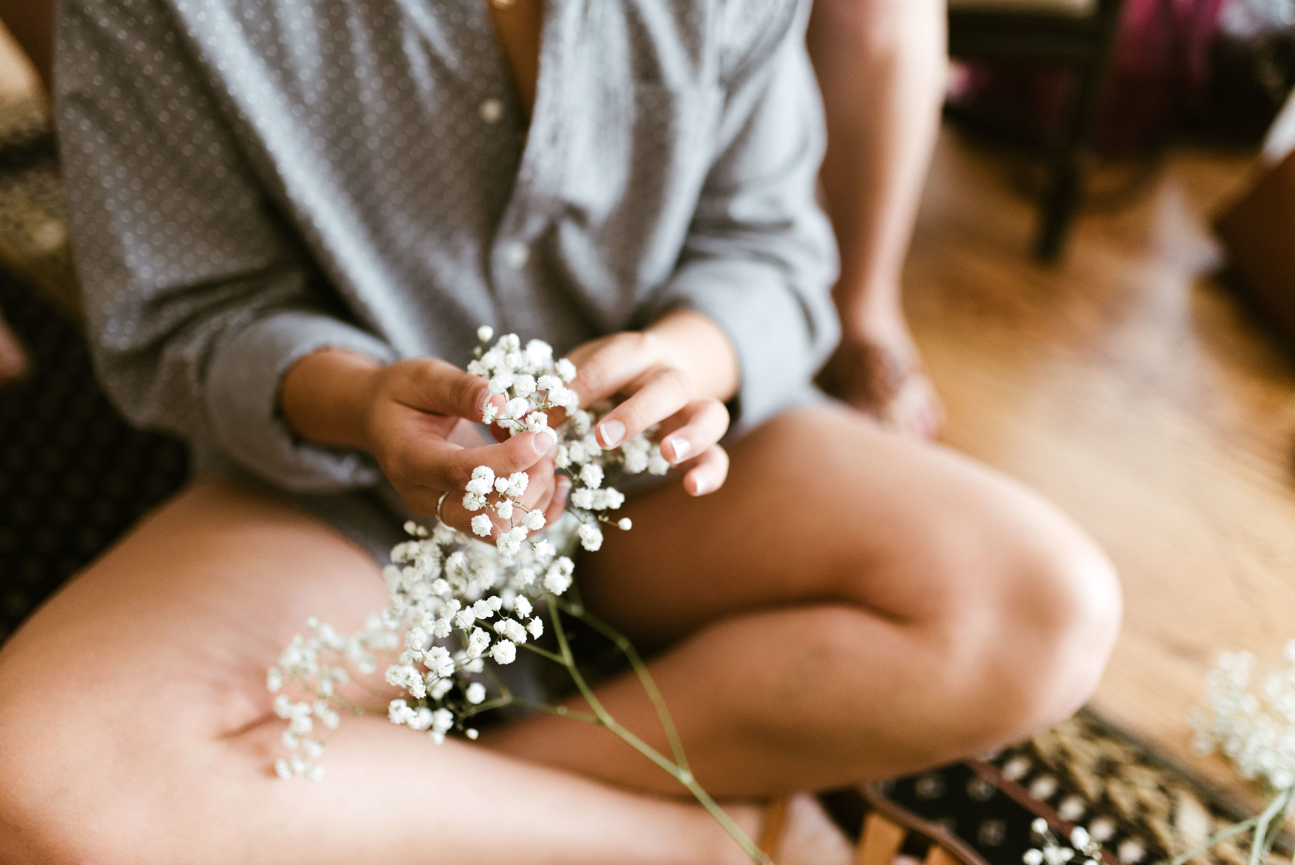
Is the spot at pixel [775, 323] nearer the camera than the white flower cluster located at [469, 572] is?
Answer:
No.
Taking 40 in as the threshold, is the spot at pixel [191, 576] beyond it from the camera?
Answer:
No.
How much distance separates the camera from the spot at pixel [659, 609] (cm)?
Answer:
82.3
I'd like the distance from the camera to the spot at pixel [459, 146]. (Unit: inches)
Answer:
29.8
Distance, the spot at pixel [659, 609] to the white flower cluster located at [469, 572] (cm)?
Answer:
28.5
